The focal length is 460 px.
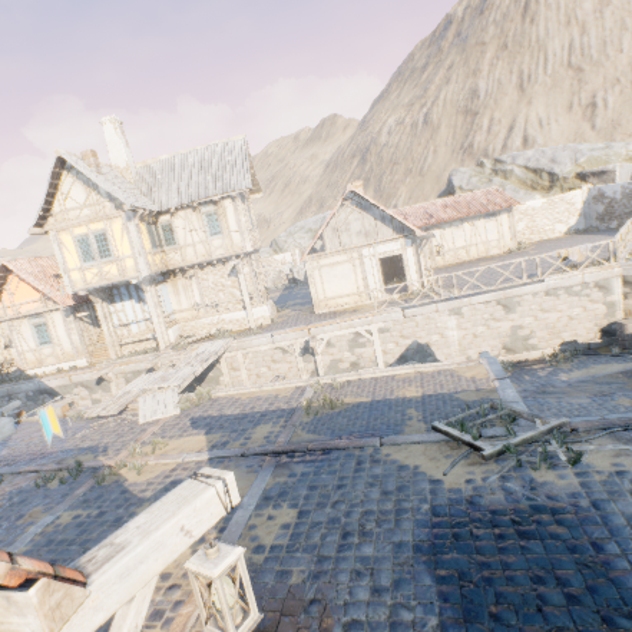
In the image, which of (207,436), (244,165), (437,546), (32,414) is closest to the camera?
(437,546)

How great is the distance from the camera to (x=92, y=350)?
24376 mm

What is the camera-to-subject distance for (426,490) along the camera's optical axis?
7139 mm

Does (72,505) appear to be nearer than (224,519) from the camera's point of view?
No

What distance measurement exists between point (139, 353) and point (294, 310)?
9.27 meters

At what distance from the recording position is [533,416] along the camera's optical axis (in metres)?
8.49

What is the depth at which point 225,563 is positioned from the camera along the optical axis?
2.72 meters

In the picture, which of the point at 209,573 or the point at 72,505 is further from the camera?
the point at 72,505

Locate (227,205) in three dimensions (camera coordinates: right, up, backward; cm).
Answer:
(-465, 563, -2330)

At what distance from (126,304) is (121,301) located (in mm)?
328

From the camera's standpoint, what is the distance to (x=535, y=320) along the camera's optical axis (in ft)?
69.0

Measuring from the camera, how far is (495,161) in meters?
43.6

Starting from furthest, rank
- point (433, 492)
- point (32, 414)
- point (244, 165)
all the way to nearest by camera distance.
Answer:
1. point (244, 165)
2. point (32, 414)
3. point (433, 492)

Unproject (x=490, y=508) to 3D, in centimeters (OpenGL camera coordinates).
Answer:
(237, -265, -649)

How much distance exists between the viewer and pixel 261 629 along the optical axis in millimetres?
5033

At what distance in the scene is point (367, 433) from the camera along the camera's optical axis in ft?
31.2

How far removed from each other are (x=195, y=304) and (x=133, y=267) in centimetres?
469

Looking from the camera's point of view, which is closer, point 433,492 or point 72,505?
point 433,492

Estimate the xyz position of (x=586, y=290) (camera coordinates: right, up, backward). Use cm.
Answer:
(1142, 107, -2080)

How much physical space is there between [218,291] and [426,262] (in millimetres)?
15772

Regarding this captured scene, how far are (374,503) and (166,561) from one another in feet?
17.5

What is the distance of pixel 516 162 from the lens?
41.5 meters

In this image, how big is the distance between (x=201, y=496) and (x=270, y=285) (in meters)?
40.7
